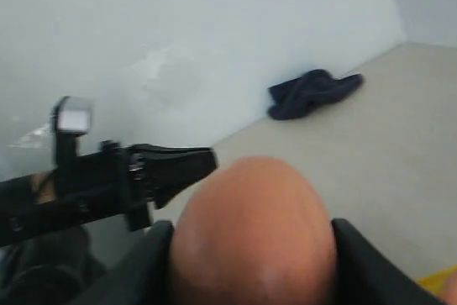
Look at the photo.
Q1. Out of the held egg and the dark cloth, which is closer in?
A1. The held egg.

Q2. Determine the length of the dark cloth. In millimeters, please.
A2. Roughly 211 millimetres.

